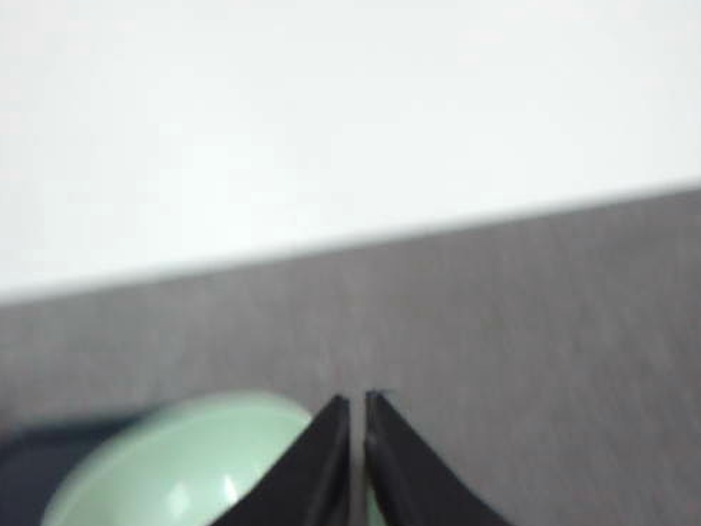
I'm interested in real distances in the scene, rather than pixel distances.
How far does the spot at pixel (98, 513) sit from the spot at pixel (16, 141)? 53.3 cm
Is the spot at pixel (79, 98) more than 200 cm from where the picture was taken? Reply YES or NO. NO
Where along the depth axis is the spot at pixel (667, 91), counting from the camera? 64.4 cm
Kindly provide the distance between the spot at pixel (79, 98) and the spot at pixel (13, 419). 35.2 cm
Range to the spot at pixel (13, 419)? 52.8 cm
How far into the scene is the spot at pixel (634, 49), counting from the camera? 63.2 cm
